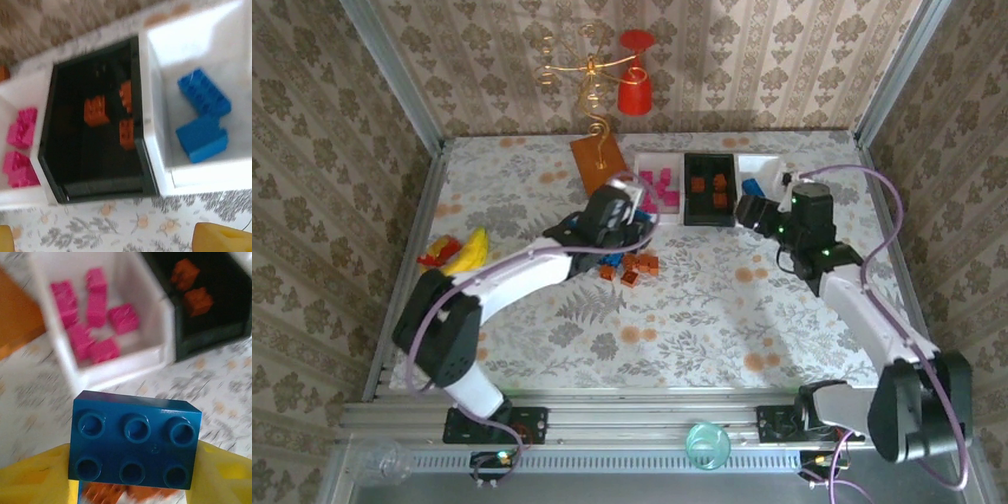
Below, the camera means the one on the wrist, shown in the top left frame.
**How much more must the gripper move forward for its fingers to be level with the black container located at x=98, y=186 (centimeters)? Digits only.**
15.7

